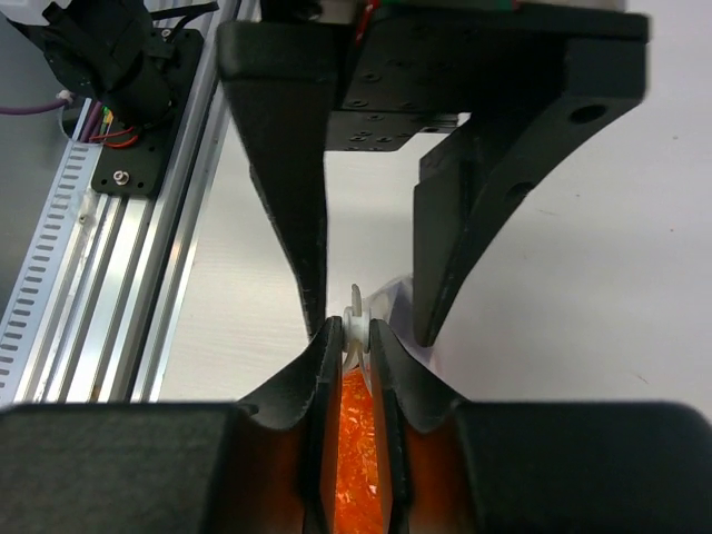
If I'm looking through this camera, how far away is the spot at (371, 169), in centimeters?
41.1 cm or so.

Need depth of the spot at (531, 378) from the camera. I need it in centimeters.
The depth is 34.6 cm.

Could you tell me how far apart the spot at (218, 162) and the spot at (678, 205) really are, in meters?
I get 0.423 m.

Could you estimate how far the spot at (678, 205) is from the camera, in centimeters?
Estimated at 37.2 cm.

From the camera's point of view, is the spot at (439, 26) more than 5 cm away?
Yes.

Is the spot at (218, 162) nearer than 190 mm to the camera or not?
No.

